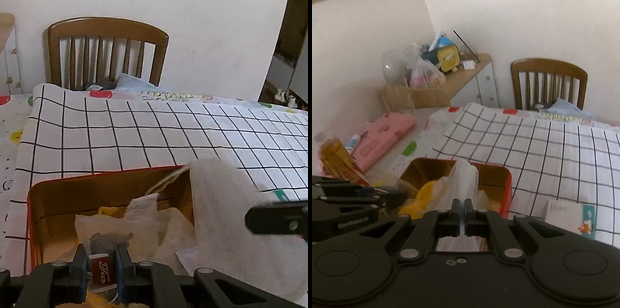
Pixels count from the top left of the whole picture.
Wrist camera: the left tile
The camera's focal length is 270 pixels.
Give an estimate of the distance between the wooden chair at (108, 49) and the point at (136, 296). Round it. 1.09 meters
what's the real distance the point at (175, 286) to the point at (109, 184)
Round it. About 0.19 meters.
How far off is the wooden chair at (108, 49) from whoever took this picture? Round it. 1.05 meters or so.
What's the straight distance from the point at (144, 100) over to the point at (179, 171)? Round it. That's roughly 0.26 meters.
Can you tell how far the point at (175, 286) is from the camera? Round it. 0.08 meters.
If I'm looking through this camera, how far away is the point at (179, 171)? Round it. Depth: 0.28 meters.
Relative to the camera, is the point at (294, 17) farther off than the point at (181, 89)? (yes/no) yes
